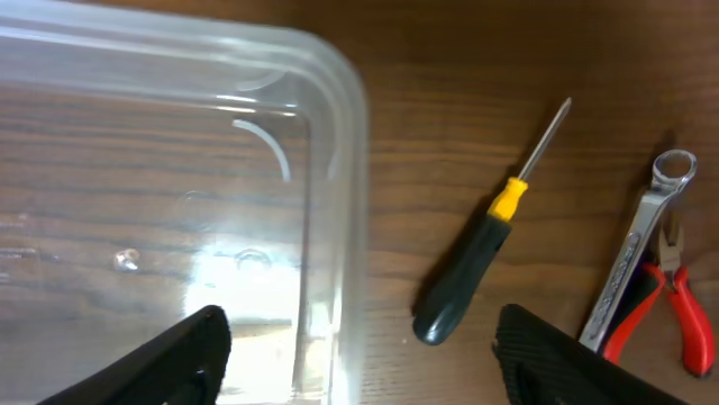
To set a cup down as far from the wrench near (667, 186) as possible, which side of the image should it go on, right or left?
Left

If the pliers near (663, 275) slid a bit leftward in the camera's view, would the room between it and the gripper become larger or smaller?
Smaller

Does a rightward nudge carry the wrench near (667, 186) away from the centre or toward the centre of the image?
Away from the centre

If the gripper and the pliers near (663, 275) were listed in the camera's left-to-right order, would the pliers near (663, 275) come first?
No

